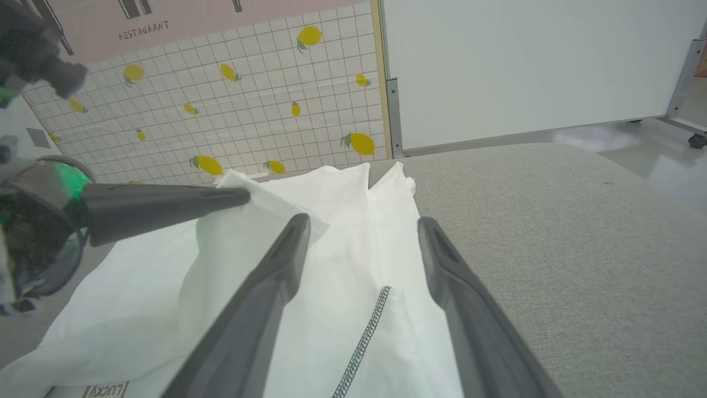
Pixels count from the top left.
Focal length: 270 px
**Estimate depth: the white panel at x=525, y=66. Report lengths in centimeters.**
95

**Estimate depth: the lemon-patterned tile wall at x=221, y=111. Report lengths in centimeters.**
91

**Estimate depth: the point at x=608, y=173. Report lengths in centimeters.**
36

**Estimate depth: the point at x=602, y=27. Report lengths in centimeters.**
88

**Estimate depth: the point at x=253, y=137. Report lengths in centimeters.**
96

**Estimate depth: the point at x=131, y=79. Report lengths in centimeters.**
86

